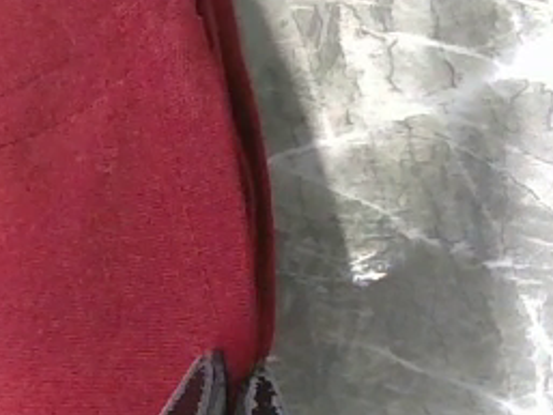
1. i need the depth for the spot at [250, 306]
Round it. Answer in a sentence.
The camera sees the spot at [250, 306] at a depth of 16 cm.
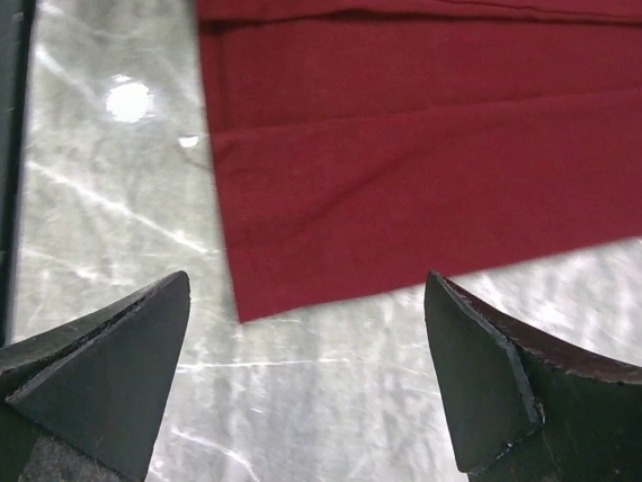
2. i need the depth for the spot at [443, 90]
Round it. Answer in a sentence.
The camera sees the spot at [443, 90] at a depth of 24 cm.
